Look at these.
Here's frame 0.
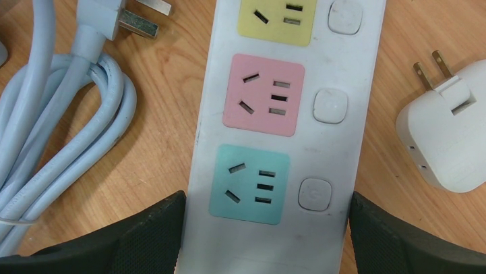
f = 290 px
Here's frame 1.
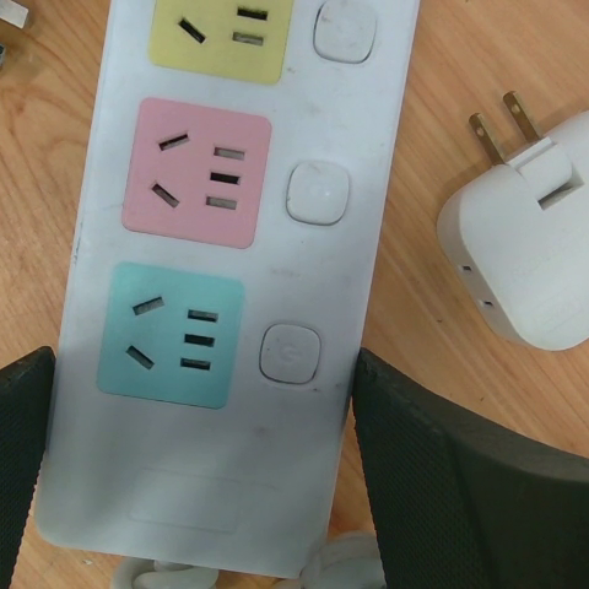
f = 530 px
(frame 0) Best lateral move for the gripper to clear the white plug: left.
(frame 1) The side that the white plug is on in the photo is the right.
